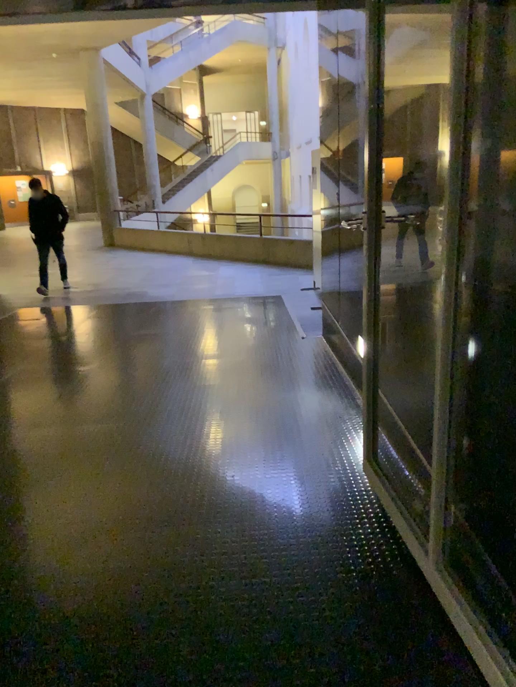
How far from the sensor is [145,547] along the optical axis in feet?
6.77

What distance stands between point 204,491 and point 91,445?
846mm

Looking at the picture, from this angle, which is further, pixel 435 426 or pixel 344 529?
pixel 344 529

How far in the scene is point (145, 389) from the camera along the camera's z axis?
382 centimetres

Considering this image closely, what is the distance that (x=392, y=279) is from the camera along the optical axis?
2.85 m

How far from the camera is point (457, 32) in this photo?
1332mm

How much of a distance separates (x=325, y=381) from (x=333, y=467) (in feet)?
4.14

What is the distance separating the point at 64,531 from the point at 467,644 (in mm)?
1484

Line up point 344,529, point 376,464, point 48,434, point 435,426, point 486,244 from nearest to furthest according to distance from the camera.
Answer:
point 486,244
point 435,426
point 344,529
point 376,464
point 48,434

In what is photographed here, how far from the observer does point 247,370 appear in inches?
162

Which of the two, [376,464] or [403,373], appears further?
[403,373]

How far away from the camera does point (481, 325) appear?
4.50 feet

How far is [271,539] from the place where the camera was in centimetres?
208

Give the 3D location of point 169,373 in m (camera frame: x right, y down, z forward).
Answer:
(-0.63, 0.27, 4.09)

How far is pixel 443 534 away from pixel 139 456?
166 centimetres

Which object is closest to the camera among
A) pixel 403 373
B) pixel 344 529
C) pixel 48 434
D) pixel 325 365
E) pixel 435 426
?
pixel 435 426

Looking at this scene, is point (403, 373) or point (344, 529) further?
point (403, 373)

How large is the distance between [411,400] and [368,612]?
49.8 inches

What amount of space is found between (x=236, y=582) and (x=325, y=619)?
0.32 m

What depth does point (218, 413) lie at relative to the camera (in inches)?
133

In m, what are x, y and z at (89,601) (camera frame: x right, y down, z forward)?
(-0.53, 0.83, 1.78)

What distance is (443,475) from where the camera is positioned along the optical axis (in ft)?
5.25

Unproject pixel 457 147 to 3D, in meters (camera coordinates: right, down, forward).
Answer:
(0.47, -0.45, 1.35)
